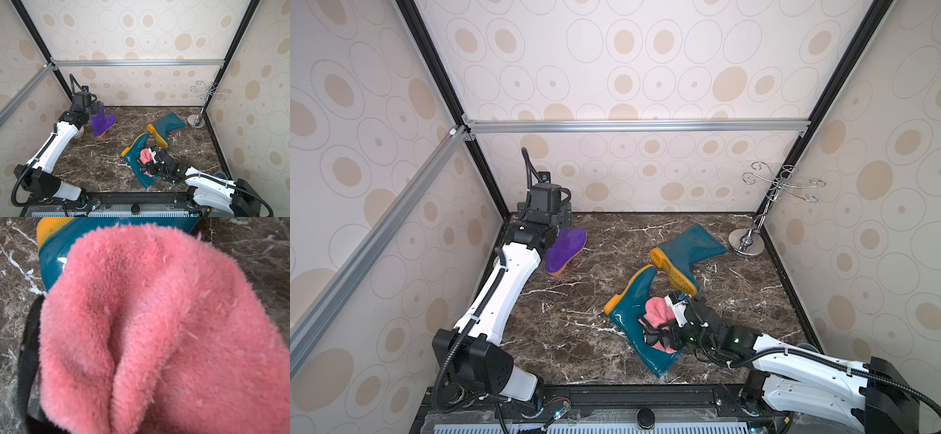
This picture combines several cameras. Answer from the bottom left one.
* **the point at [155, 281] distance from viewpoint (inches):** 3.2
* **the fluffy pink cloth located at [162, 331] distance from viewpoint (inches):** 3.0
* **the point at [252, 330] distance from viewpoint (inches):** 3.4
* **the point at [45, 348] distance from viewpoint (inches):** 2.8
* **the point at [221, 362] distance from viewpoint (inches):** 3.4
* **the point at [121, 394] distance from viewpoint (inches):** 2.8
